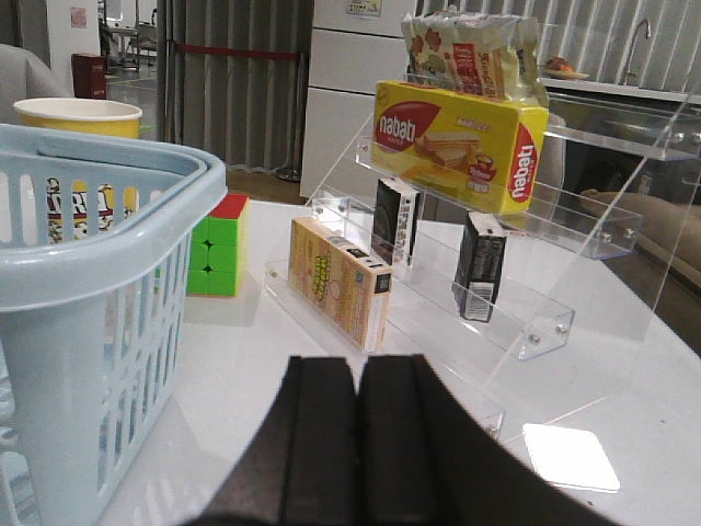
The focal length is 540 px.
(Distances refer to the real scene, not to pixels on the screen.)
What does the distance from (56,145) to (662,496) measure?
1.623 feet

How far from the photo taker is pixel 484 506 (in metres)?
0.067

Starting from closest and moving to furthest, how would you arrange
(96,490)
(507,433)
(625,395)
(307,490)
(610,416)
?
(307,490), (96,490), (507,433), (610,416), (625,395)

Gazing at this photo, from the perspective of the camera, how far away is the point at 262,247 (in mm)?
727

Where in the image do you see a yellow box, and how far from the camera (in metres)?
[341, 279], 0.512 metres

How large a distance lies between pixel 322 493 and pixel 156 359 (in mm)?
299

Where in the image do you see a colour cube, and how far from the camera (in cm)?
(217,247), 55.7 cm

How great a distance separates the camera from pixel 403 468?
3.16 inches

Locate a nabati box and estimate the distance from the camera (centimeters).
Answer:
(460, 136), 48.5 centimeters

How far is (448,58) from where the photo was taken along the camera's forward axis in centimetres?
53.0

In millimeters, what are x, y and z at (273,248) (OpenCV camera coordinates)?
(-100, -3, 727)

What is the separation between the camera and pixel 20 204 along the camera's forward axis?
1.304 ft

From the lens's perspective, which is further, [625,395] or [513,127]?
[625,395]

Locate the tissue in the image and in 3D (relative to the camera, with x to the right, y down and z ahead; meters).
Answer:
(481, 266), at (0.102, 0.013, 0.408)

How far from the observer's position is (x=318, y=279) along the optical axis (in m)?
0.551

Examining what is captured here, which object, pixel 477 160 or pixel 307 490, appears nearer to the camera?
pixel 307 490

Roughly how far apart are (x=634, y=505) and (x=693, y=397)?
188 mm

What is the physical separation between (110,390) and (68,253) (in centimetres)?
10.4

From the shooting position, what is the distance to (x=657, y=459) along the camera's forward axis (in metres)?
0.417

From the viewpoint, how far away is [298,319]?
55.6 centimetres

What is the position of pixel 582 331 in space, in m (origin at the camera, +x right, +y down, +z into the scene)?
(0.262, 0.090, 0.605)
